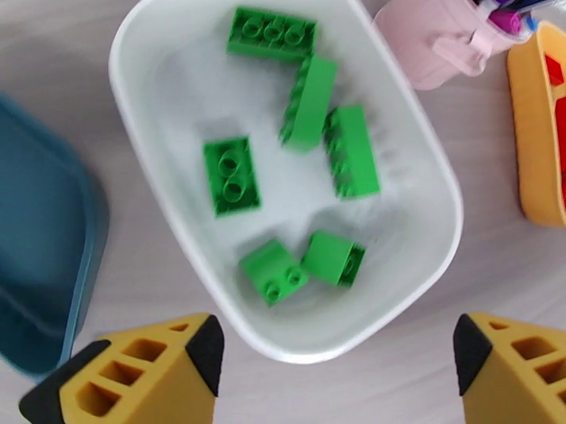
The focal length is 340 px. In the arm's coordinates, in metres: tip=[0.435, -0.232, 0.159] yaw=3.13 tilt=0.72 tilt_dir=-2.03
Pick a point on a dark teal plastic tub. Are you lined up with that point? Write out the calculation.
Dark teal plastic tub: pixel (54, 208)
Spot straight below the gripper: (262, 285)
Gap right in the image ≈ -0.154 m
Gap up in the image ≈ 0.039 m
Image right, in the arm's axes = (cos(yaw), sin(yaw)) = (cos(3.13), sin(3.13)) = (-1.000, 0.012)
Image up, in the arm's axes = (-sin(yaw), cos(yaw)) = (-0.012, -1.000)
Move = gap right × image right + gap up × image up = -0.154 × (-1.000, 0.012) + 0.039 × (-0.012, -1.000) = (0.154, -0.041) m
Goal = tip + move = (0.435, -0.232) + (0.154, -0.041) = (0.589, -0.273) m
Distance to move = √(0.154² + (-0.041)²) = 0.159 m
Lined up (within 0.02 m)? 0.159 ≥ 0.02, so no
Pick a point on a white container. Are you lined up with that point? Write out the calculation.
White container: pixel (183, 94)
Spot straight below the gripper: (262, 285)
Gap right in the image ≈ -0.057 m
Gap up in the image ≈ 0.125 m
Image right, in the arm's axes = (cos(yaw), sin(yaw)) = (cos(3.13), sin(3.13)) = (-1.000, 0.012)
Image up, in the arm's axes = (-sin(yaw), cos(yaw)) = (-0.012, -1.000)
Move = gap right × image right + gap up × image up = -0.057 × (-1.000, 0.012) + 0.125 × (-0.012, -1.000) = (0.056, -0.126) m
Goal = tip + move = (0.435, -0.232) + (0.056, -0.126) = (0.491, -0.358) m
Distance to move = √(0.056² + (-0.126)²) = 0.138 m
Lined up (within 0.02 m)? 0.138 ≥ 0.02, so no
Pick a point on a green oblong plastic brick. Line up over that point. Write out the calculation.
Green oblong plastic brick: pixel (274, 271)
Spot straight below the gripper: (262, 285)
Gap right in the image ≈ 0.007 m
Gap up in the image ≈ 0.009 m
Image right, in the arm's axes = (cos(yaw), sin(yaw)) = (cos(3.13), sin(3.13)) = (-1.000, 0.012)
Image up, in the arm's axes = (-sin(yaw), cos(yaw)) = (-0.012, -1.000)
Move = gap right × image right + gap up × image up = 0.007 × (-1.000, 0.012) + 0.009 × (-0.012, -1.000) = (-0.007, -0.009) m
Goal = tip + move = (0.435, -0.232) + (-0.007, -0.009) = (0.428, -0.241) m
Distance to move = √((-0.007)² + (-0.009)²) = 0.011 m
Already lined up (within 0.02 m)? 0.011 < 0.02, so yes
